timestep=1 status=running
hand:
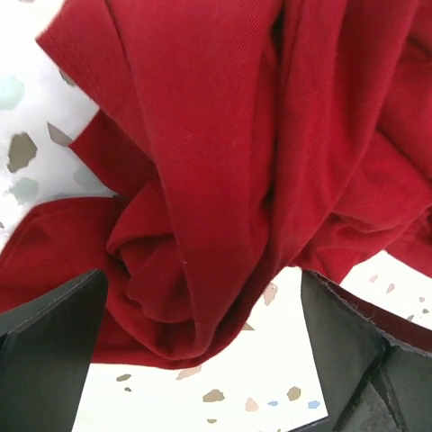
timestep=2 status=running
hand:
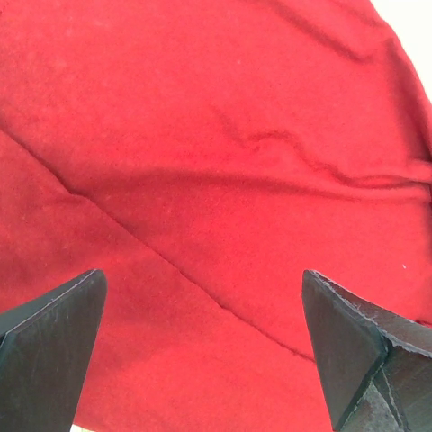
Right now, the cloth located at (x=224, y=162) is 11.0cm from the gripper tips.
